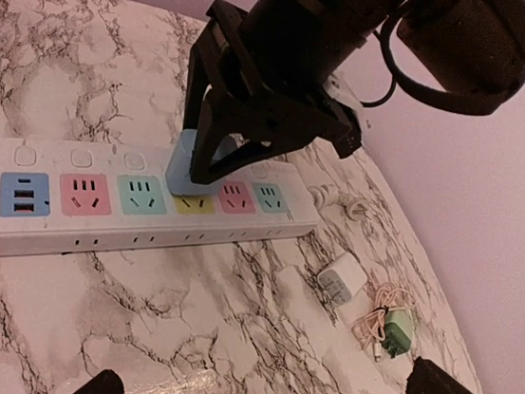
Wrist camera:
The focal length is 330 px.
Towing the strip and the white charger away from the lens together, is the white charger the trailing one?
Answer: no
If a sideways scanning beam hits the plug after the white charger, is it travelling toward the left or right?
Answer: left
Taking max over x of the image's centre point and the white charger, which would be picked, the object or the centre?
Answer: the object
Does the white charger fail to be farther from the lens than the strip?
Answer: no
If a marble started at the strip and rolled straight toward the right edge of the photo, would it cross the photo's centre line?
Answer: yes
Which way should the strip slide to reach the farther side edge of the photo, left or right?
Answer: right
